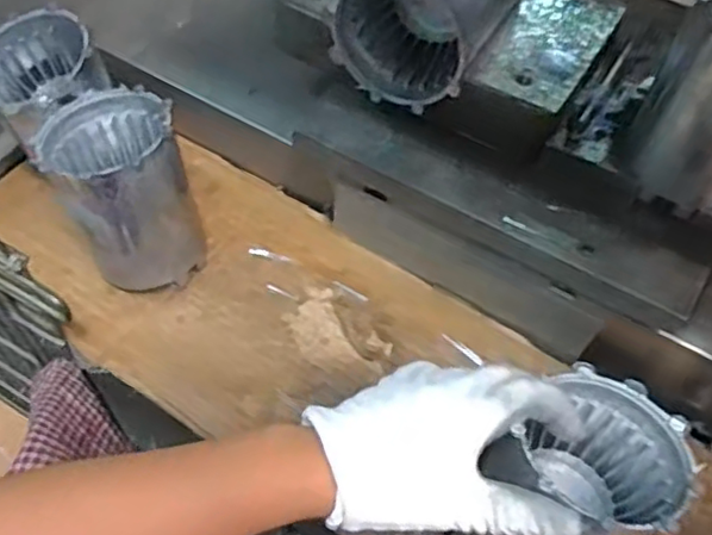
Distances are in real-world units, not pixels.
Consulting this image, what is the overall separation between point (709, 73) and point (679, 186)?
73mm

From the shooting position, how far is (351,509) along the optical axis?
0.367m

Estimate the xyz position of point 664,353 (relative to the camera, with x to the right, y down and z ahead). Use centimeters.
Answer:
(21.3, 6.2, 53.2)

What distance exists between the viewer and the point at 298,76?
0.577 m

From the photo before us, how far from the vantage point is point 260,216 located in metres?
0.601

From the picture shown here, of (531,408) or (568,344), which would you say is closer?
(531,408)

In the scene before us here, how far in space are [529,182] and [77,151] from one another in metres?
0.318

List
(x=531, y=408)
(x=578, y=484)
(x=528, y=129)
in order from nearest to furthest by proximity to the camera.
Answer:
1. (x=531, y=408)
2. (x=578, y=484)
3. (x=528, y=129)

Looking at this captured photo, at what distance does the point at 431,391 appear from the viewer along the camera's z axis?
39.2 centimetres

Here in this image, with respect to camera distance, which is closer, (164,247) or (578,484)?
(578,484)

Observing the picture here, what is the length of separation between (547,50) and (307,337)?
0.828ft

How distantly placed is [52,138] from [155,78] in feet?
0.435

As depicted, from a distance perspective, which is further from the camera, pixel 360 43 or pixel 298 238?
pixel 298 238

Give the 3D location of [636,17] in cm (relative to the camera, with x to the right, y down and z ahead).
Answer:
(19.3, -17.2, 55.9)

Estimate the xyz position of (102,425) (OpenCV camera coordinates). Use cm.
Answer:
(-18.4, 11.4, 50.0)

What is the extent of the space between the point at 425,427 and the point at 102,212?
25.4cm

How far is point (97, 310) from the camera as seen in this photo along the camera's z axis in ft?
1.742

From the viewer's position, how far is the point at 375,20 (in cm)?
52.7

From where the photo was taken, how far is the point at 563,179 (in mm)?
525

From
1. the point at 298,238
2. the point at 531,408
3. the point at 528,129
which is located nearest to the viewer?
the point at 531,408

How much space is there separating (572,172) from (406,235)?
119 mm

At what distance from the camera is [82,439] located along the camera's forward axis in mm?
460

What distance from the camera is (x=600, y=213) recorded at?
1.672 ft
